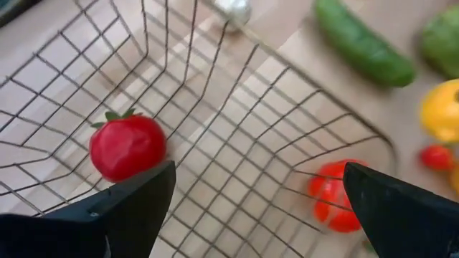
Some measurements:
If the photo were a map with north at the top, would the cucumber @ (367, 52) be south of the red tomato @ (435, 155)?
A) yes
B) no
B)

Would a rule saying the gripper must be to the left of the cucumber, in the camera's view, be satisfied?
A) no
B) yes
B)

